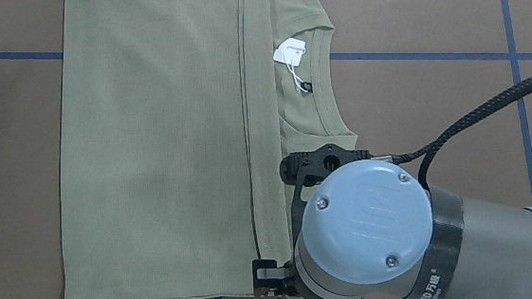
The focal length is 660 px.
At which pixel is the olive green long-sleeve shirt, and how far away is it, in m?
(169, 26), 0.902 m
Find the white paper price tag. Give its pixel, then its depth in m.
(290, 52), 0.900 m
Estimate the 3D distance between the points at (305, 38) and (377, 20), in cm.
10.9
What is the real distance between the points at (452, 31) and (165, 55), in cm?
39.7
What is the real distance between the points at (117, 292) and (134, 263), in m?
0.038
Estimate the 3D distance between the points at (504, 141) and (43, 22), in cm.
63.9
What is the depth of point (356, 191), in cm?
41.2
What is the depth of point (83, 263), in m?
0.772
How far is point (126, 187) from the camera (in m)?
0.815
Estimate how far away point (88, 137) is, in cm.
84.5
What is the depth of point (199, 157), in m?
0.839
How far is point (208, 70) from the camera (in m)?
0.880
